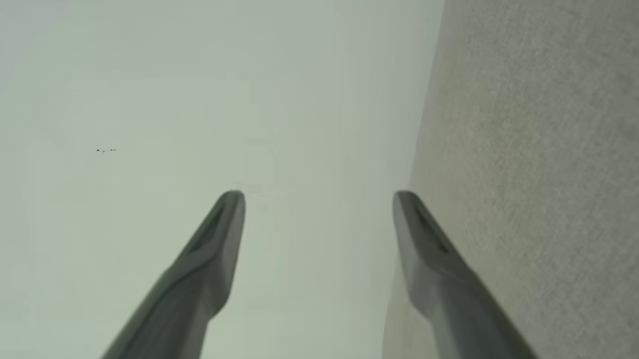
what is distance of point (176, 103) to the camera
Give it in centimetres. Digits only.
62.0
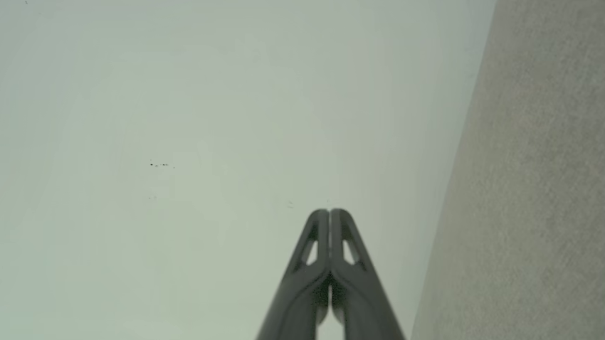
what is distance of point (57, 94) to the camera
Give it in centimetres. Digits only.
63.7
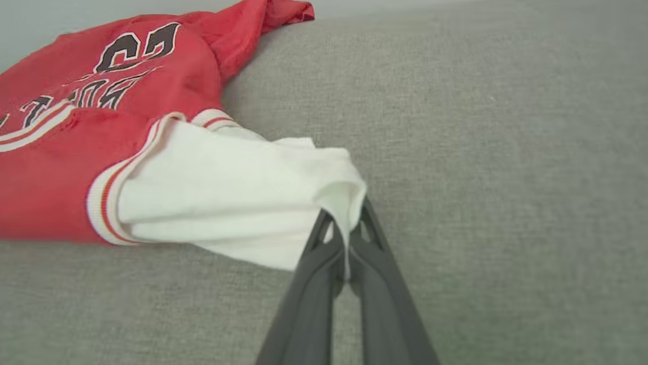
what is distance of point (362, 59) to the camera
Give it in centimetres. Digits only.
23.1
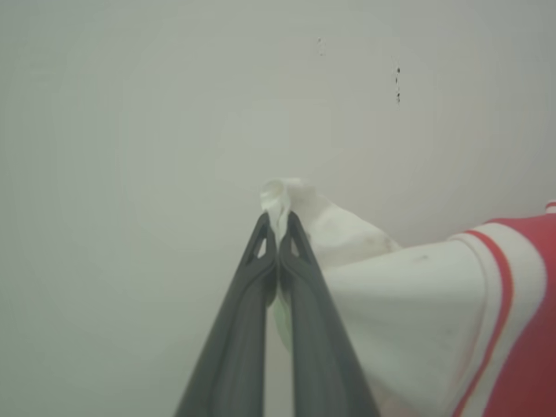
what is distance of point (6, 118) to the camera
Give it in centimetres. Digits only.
37.5
